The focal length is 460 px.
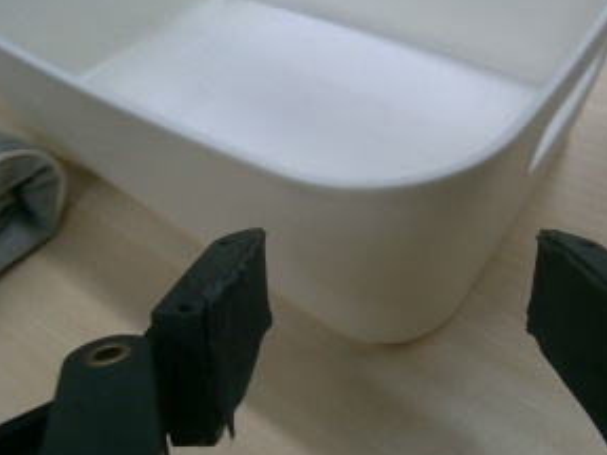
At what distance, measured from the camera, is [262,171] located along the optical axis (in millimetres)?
87

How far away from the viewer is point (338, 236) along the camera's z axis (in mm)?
103

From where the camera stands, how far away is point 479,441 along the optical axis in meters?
0.141

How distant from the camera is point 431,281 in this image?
130 millimetres

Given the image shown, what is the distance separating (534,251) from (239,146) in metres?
0.151

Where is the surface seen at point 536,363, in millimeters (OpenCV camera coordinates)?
(82, 48, 152)

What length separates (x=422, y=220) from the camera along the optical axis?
102 mm

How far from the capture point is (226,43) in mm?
299

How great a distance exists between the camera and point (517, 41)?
9.01 inches

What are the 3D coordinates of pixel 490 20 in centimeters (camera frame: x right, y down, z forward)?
(9.9, -11.1, 23.3)

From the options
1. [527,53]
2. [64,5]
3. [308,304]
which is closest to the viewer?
[308,304]

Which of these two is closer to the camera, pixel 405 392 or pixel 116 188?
pixel 405 392

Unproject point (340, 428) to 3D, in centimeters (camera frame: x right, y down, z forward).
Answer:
(1.3, 6.7, 15.1)

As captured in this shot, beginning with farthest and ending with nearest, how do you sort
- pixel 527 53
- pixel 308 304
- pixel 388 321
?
pixel 527 53 > pixel 308 304 > pixel 388 321

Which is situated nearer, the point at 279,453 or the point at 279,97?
the point at 279,453

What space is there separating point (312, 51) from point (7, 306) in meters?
0.204

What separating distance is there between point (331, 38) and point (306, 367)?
0.207 meters

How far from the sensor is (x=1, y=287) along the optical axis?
0.208 m

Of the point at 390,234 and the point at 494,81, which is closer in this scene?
the point at 390,234

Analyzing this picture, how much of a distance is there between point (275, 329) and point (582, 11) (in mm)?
201

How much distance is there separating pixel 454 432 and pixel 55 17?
29.0cm

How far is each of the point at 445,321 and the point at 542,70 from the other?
15.4 centimetres

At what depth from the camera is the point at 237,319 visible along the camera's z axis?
0.082m
